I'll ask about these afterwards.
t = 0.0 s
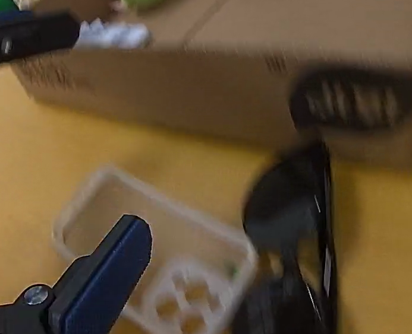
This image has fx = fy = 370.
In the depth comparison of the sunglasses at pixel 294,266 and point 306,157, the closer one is the sunglasses at pixel 294,266.
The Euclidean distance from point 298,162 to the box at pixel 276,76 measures 5.3 cm.
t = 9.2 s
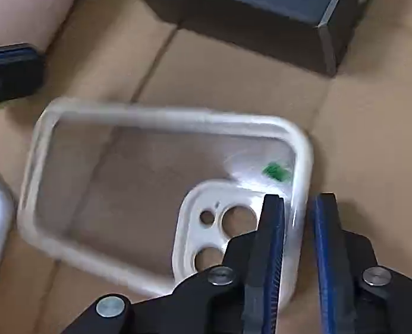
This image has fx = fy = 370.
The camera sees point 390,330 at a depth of 6.2 cm.
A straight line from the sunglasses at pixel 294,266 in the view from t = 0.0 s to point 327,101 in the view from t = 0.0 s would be 7.8 cm long.
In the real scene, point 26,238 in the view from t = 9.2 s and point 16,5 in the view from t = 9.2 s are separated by 9.9 cm, point to point.
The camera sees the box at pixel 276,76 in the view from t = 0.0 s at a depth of 16.3 cm.
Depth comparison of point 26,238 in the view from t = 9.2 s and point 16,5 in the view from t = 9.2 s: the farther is point 26,238 in the view from t = 9.2 s.
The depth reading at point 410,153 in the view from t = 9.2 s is 9.1 cm.
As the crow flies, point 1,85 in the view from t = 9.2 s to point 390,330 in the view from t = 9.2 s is 12.6 cm.
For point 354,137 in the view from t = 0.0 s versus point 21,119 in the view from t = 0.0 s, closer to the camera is point 354,137 in the view from t = 0.0 s.
